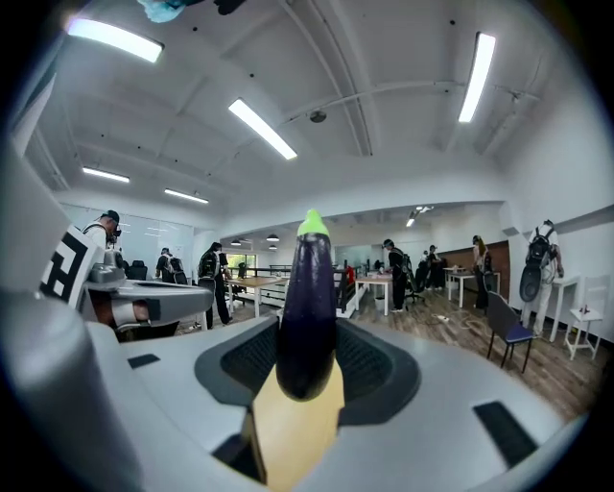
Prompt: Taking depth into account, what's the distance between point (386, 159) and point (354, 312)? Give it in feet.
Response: Approx. 11.8 ft.

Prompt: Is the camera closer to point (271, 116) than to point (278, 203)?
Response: Yes.

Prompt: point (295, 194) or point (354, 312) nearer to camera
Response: Point (354, 312).

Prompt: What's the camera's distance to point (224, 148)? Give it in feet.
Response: Approx. 9.3 ft.

